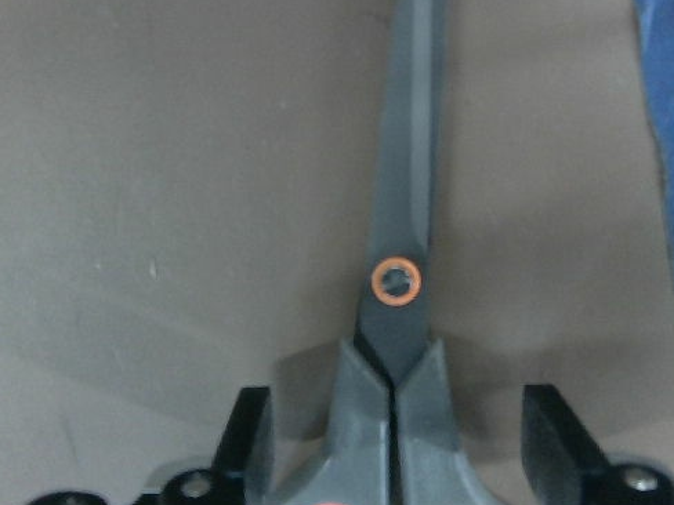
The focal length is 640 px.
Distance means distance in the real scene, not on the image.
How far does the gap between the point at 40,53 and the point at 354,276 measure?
0.09m

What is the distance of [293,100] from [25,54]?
0.204ft

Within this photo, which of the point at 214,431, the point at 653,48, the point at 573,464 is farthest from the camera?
the point at 214,431

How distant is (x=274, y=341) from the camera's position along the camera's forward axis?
0.513 ft

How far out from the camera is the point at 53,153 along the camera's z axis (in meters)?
0.15

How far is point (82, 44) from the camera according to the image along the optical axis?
14.4 cm

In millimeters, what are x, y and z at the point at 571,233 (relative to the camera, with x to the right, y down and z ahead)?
(54, -4, 145)

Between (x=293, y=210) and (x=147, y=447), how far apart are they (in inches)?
2.86

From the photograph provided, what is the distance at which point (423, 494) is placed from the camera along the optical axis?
0.15 m

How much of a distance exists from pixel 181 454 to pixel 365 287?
0.07 m

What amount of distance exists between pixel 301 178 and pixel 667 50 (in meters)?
0.09

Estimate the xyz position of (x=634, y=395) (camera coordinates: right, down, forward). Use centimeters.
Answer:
(7.1, 3.4, 15.3)

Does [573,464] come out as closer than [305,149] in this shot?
Yes

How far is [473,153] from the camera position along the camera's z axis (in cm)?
14.3

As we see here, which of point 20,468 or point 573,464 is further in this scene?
point 20,468

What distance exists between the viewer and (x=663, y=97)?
137 mm

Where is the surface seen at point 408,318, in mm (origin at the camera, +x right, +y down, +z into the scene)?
(17, 15, 149)

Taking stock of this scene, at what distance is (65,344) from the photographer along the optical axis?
16.0 cm

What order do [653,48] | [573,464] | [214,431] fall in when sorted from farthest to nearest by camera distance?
[214,431]
[653,48]
[573,464]

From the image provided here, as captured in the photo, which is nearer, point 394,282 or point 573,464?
point 573,464

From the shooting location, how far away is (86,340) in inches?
6.29

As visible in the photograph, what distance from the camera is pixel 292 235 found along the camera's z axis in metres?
0.15

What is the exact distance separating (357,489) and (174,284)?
0.07 meters
